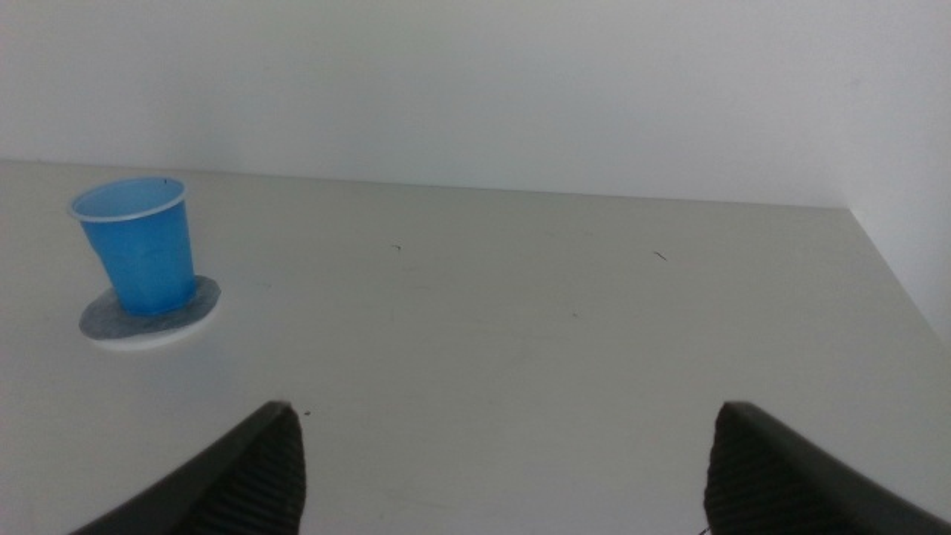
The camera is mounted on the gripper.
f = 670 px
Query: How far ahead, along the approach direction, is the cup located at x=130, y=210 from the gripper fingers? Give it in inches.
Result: 12.5 inches
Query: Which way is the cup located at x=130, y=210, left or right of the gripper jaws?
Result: Left
